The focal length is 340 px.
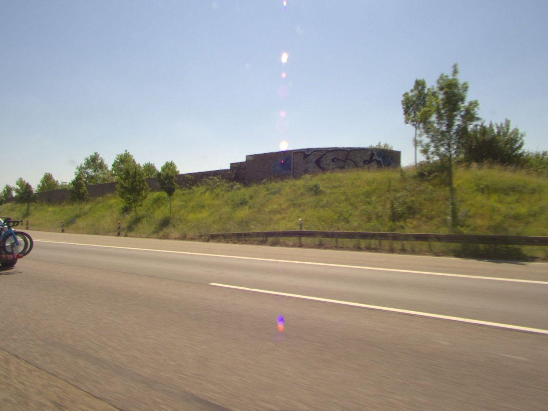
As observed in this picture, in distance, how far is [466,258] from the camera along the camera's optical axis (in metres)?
11.8

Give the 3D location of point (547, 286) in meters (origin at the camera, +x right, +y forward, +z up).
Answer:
(5.87, 7.11, -1.66)

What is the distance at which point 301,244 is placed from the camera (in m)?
16.2

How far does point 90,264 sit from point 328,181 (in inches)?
664

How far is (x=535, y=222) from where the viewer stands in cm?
1401

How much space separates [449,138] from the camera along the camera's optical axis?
14.5 metres

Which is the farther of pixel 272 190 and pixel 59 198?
pixel 59 198

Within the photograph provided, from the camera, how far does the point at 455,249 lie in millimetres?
12542

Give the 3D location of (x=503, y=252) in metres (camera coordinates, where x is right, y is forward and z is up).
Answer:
(8.05, 11.66, -1.60)

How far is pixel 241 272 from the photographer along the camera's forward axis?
8887 millimetres

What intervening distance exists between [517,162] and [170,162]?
70.7 metres

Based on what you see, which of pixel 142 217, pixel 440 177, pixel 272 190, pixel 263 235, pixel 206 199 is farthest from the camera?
pixel 142 217

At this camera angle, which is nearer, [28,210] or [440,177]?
[440,177]

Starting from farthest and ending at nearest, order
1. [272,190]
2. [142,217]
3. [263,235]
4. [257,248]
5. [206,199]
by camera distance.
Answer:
[142,217]
[206,199]
[272,190]
[263,235]
[257,248]

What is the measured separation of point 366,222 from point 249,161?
1526 centimetres

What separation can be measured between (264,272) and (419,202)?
12175 millimetres

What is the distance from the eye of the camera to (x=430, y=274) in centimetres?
867

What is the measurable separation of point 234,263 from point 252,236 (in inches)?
293

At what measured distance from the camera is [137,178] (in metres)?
31.7

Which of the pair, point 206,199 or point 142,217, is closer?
point 206,199

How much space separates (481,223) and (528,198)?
10.5ft

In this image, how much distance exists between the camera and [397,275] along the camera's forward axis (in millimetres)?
8501

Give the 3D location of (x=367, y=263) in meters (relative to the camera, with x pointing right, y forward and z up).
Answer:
(2.94, 10.51, -1.77)
